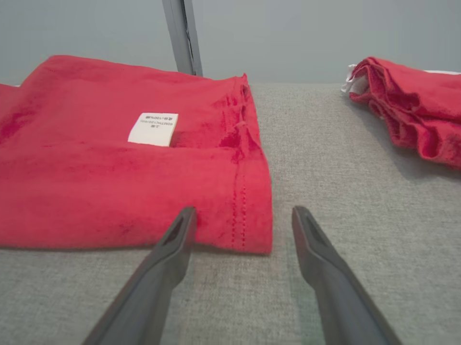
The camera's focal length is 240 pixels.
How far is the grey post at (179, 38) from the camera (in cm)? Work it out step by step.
True span ≈ 6.6 cm
Edge pixels: (170, 40), (196, 36)
Apparent span = sqrt((196 - 170)^2 + (40 - 36)^2) = 26 px
Depth = focal length * true span / apparent span = 240 * 6.6 / 26 = 60.9 cm
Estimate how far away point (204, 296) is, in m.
0.098
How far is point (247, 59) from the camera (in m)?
0.573
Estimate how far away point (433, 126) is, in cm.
13.0
